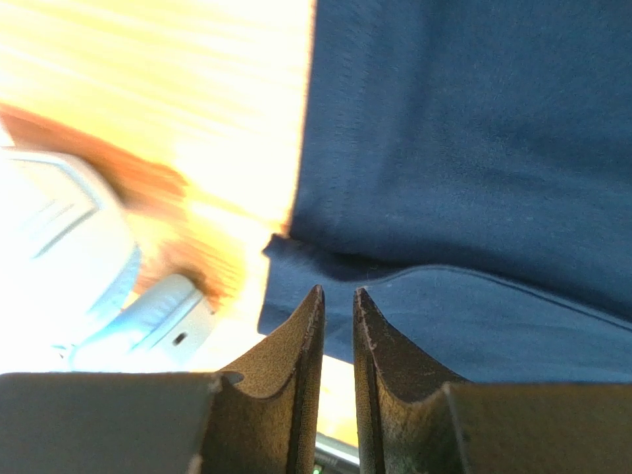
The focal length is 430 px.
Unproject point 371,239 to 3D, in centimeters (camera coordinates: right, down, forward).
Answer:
(2.7, 0.1, 20.3)

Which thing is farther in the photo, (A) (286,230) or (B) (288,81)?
(A) (286,230)

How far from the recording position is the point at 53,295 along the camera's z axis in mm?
182

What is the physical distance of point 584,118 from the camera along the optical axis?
0.439 ft

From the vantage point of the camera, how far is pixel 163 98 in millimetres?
193

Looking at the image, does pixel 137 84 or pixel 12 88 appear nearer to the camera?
pixel 137 84

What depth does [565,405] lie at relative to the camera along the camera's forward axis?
0.030m

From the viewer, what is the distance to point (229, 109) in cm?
18.4

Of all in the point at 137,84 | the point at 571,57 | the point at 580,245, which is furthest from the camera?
the point at 137,84

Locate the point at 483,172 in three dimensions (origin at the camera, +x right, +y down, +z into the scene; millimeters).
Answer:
(64, -25, 160)

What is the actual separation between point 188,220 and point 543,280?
18.6 centimetres

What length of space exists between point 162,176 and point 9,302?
0.088 metres

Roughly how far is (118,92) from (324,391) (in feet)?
0.821

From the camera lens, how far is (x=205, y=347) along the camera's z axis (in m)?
0.355

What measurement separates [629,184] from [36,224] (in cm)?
23.6

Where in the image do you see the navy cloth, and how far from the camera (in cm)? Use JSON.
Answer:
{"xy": [526, 148], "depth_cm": 14.8}

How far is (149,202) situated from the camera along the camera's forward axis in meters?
0.248

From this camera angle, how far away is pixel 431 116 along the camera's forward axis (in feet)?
0.503
